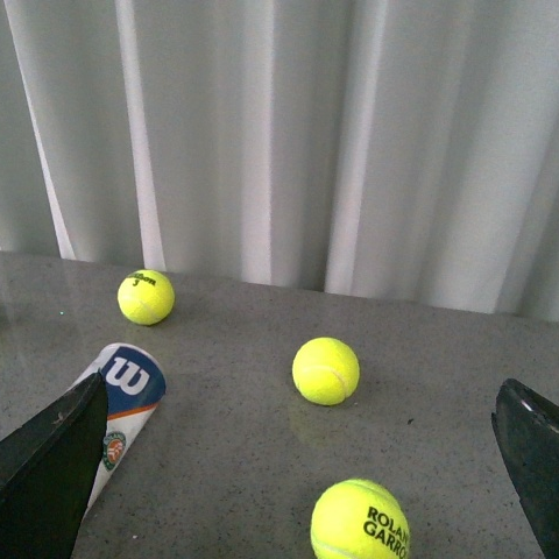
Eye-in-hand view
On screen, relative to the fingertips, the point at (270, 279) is higher.
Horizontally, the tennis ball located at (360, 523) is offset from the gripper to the right.
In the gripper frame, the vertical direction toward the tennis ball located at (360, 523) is down.
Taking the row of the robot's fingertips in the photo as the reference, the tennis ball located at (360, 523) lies below it.
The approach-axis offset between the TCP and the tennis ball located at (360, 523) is 0.106 metres.
